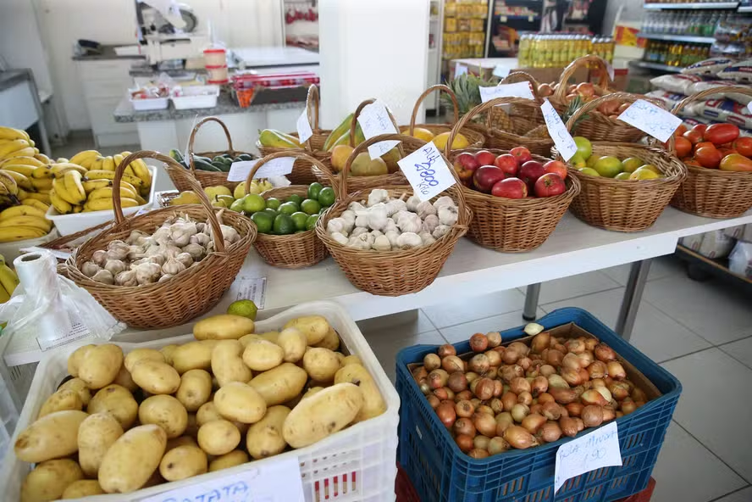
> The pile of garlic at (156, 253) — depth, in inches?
49.3 inches
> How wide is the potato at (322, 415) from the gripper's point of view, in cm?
6.2 centimetres
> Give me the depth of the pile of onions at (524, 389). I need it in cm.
135.8 centimetres
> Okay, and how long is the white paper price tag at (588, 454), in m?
0.142 metres
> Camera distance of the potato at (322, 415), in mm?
946 millimetres
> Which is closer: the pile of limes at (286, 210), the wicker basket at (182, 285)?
The wicker basket
